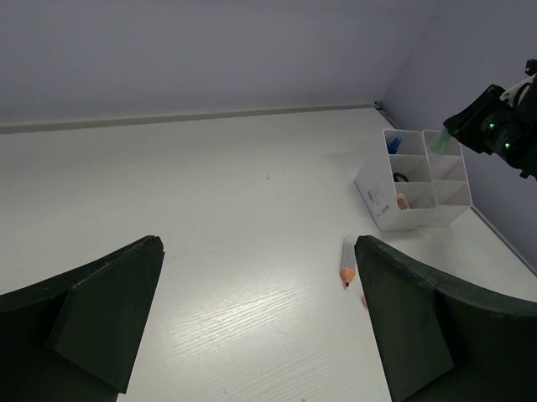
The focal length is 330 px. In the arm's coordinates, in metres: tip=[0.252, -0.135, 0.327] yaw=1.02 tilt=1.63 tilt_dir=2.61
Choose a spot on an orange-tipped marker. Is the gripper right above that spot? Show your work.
Orange-tipped marker: pixel (347, 272)
Going straight down, the gripper lands at: (196, 399)
Error right in the image: about 0.217 m
Error up in the image: about 0.193 m
Image right, in the arm's axes = (cos(yaw), sin(yaw)) = (cos(1.02), sin(1.02)) = (0.523, 0.852)
Image up, in the arm's axes = (-sin(yaw), cos(yaw)) = (-0.852, 0.523)
Move = error right * image right + error up * image up = 0.217 * (0.523, 0.852) + 0.193 * (-0.852, 0.523) = (-0.051, 0.286) m
Goal = tip + move = (0.252, -0.135) + (-0.051, 0.286) = (0.201, 0.151) m
Distance to move = sqrt((-0.051)^2 + 0.286^2) = 0.291 m
Lined up (within 0.02 m)? 0.291 >= 0.02, so no
